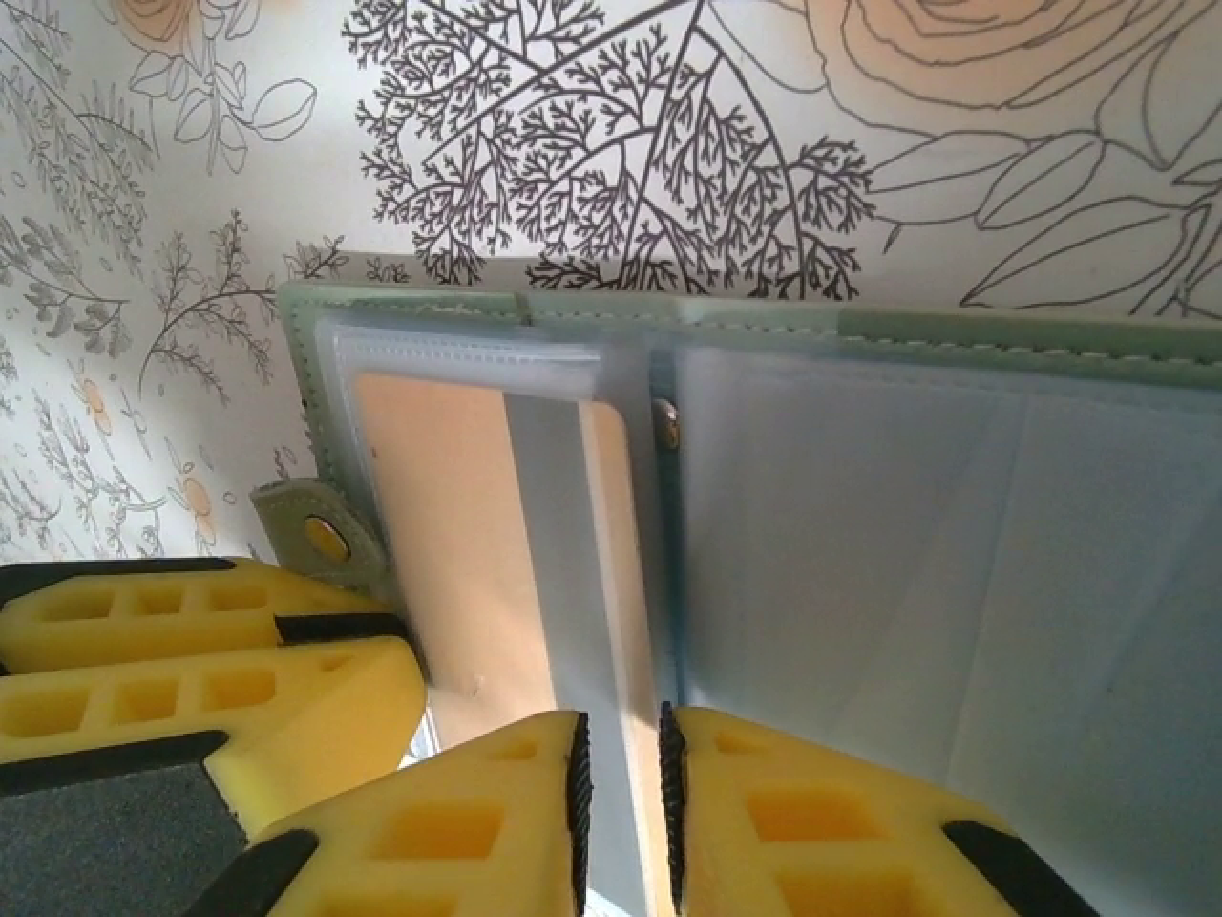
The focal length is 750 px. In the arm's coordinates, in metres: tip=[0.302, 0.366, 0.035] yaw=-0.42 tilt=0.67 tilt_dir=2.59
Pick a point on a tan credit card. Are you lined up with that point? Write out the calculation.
Tan credit card: pixel (487, 535)
Where the gripper would land, going straight down: (653, 716)
Error right in the image ≈ -0.027 m
Error up in the image ≈ 0.020 m
Image right, in the arm's axes = (cos(yaw), sin(yaw)) = (cos(-0.42), sin(-0.42)) = (0.913, -0.408)
Image up, in the arm's axes = (-sin(yaw), cos(yaw)) = (0.408, 0.913)
Move = error right * image right + error up * image up = -0.027 * (0.913, -0.408) + 0.020 * (0.408, 0.913) = (-0.016, 0.029) m
New position = tip + move = (0.302, 0.366) + (-0.016, 0.029) = (0.286, 0.395) m
Length of the move = sqrt((-0.016)^2 + 0.029^2) = 0.033 m
Lined up (within 0.02 m)? 0.033 >= 0.02, so no
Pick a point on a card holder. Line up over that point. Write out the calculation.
Card holder: pixel (915, 518)
Where the gripper would land, going straight down: (653, 716)
Error right in the image ≈ 0.028 m
Error up in the image ≈ 0.033 m
Image right, in the arm's axes = (cos(yaw), sin(yaw)) = (cos(-0.42), sin(-0.42)) = (0.913, -0.408)
Image up, in the arm's axes = (-sin(yaw), cos(yaw)) = (0.408, 0.913)
Move = error right * image right + error up * image up = 0.028 * (0.913, -0.408) + 0.033 * (0.408, 0.913) = (0.039, 0.019) m
New position = tip + move = (0.302, 0.366) + (0.039, 0.019) = (0.341, 0.385) m
Length of the move = sqrt(0.039^2 + 0.019^2) = 0.043 m
Already lined up (within 0.02 m)? 0.043 >= 0.02, so no
